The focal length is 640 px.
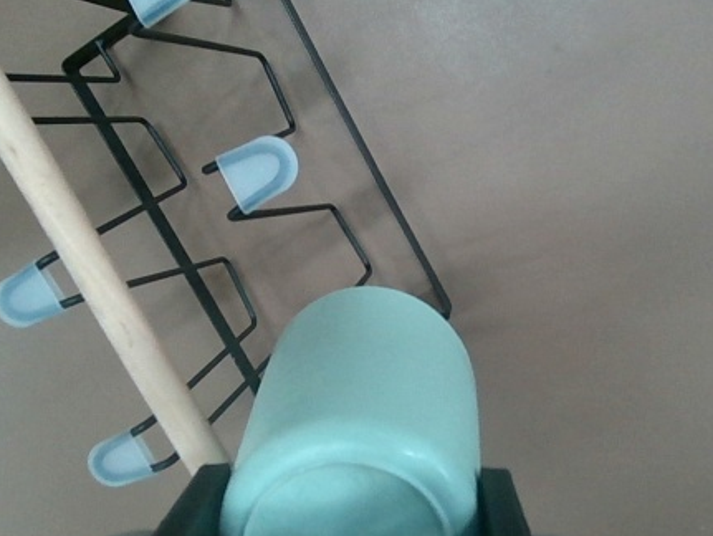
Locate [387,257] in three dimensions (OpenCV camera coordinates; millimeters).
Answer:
(18, -6, 367)

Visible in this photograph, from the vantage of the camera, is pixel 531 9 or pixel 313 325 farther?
pixel 531 9

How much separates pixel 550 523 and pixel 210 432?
260 mm

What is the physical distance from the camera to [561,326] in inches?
13.99

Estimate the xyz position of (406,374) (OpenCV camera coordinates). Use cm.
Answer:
(1.2, 2.6, 15.5)

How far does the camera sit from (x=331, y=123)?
0.355 meters

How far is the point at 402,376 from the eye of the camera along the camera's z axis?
15.3cm

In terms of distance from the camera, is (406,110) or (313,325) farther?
(406,110)

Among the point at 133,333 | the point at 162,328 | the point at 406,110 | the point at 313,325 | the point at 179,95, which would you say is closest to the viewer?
the point at 313,325

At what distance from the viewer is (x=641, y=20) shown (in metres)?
0.309

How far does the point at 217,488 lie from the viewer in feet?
0.479

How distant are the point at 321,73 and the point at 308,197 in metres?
0.069

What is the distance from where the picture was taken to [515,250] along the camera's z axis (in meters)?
0.351

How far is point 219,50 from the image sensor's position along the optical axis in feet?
1.166

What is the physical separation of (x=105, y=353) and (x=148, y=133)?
0.146 metres

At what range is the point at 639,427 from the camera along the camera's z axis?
14.17 inches

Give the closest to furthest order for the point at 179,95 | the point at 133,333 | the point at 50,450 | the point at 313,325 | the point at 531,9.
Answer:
the point at 313,325
the point at 133,333
the point at 531,9
the point at 179,95
the point at 50,450

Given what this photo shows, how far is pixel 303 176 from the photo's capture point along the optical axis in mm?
365

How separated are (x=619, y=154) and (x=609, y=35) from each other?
0.198 ft

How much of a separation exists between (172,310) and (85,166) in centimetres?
10.0

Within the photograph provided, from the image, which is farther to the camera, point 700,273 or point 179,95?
point 179,95

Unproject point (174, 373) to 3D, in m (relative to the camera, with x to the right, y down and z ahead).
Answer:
(-0.059, 0.034, 0.214)

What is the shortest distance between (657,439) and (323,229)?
229 millimetres
